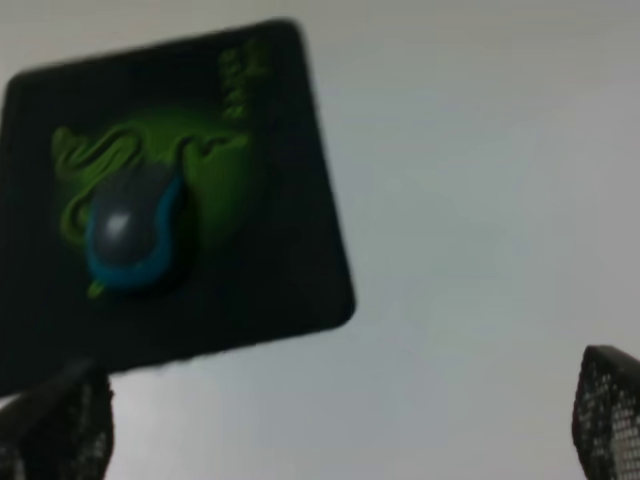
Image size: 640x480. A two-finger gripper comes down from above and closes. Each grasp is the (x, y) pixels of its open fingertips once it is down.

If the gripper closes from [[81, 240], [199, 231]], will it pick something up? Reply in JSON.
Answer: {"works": true}

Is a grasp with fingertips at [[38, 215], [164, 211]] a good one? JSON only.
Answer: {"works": false, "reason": "finger_hits_object"}

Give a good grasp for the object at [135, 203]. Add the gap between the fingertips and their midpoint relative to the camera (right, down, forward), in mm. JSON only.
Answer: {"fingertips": [[81, 235], [199, 223]], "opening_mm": 81, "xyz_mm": [-119, -10, 405]}

